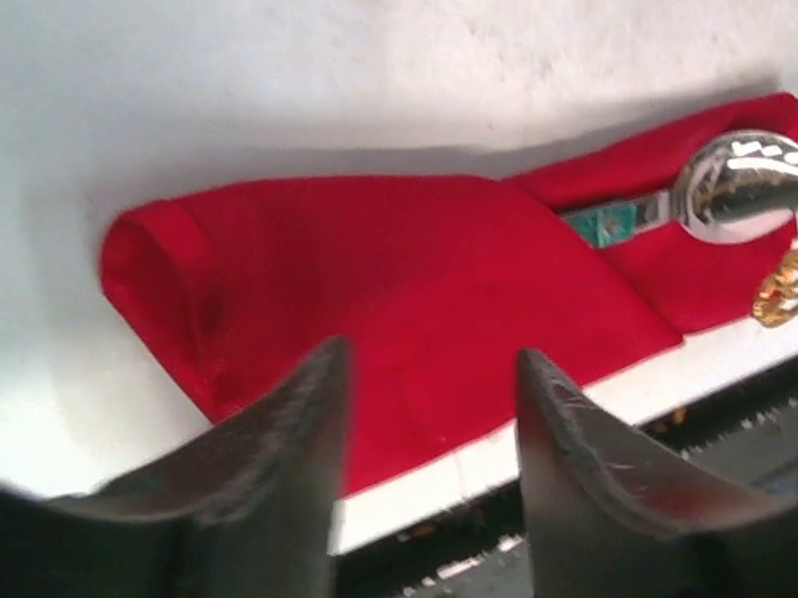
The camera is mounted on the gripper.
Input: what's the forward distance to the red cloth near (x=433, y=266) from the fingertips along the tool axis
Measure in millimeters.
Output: 32
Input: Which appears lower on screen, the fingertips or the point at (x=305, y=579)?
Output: the point at (x=305, y=579)
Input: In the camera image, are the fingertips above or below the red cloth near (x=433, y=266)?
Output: below
